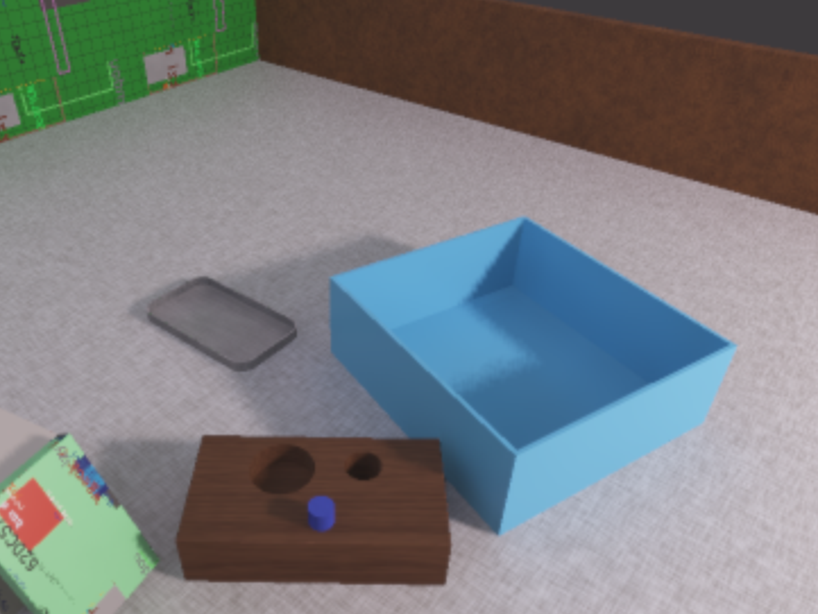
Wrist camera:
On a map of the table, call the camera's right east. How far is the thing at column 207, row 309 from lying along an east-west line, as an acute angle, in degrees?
roughly 35 degrees
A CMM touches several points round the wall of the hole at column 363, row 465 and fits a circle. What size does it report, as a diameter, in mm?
roughly 24 mm
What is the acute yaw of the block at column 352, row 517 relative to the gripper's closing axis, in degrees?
roughly 1 degree
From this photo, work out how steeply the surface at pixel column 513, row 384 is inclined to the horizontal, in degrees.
roughly 0 degrees
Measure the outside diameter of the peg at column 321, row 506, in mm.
roughly 15 mm
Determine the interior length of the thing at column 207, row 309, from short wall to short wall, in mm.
roughly 127 mm
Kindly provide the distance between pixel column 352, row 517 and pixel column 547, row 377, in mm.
roughly 235 mm
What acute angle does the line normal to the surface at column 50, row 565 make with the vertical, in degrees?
roughly 63 degrees
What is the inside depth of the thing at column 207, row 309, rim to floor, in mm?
roughly 8 mm
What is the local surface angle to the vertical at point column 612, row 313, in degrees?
roughly 0 degrees
